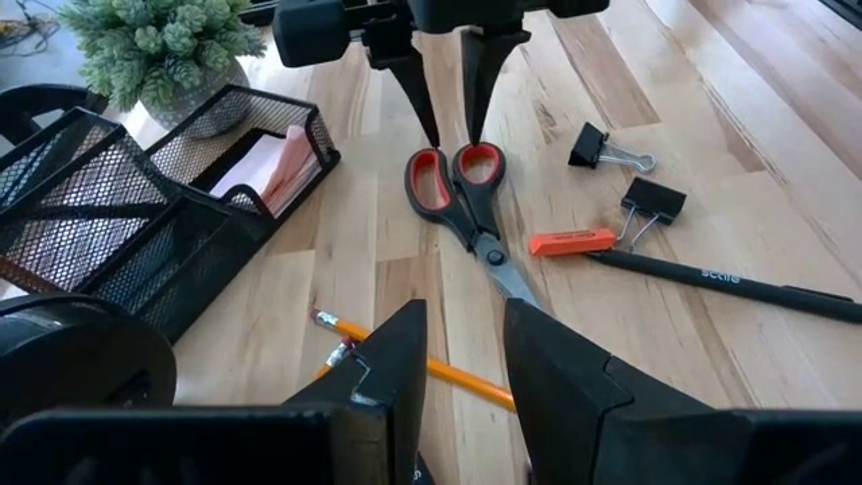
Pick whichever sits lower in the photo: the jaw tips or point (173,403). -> point (173,403)
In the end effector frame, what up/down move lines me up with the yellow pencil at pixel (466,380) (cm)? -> 9.0cm down
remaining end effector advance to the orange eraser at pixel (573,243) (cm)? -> approximately 14.8cm
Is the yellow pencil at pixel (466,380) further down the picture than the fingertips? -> yes
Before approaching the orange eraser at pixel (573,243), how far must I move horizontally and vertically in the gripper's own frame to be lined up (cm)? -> 7.2cm right / 3.1cm down
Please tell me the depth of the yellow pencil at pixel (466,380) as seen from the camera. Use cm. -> approximately 23.0cm
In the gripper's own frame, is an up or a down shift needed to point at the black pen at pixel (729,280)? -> down
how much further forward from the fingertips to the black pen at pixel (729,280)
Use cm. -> approximately 12.1cm
